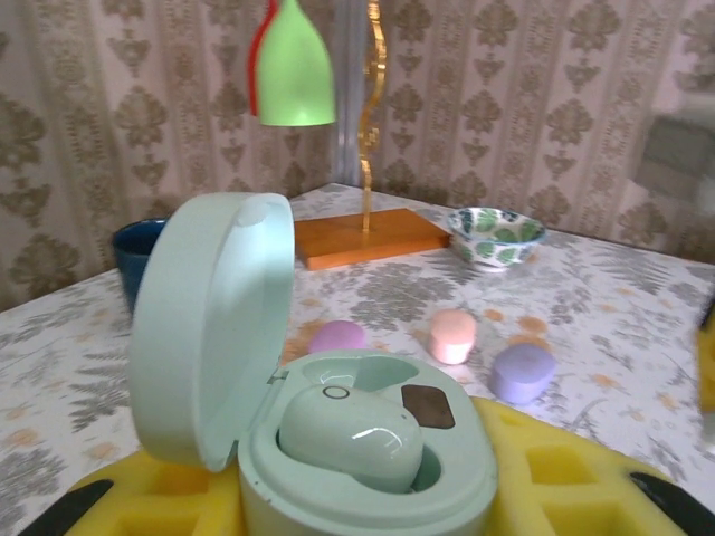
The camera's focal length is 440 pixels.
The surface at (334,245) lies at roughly 22.0 in from the camera.
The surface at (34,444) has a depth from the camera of 11.1 in.
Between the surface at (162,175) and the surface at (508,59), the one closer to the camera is the surface at (162,175).
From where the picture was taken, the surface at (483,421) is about 2.9 in away.
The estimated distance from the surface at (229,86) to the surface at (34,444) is 19.5 in.
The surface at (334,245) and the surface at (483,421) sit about 19.3 in from each other.
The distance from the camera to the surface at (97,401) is 12.6 in.
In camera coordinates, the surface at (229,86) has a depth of 23.9 in.
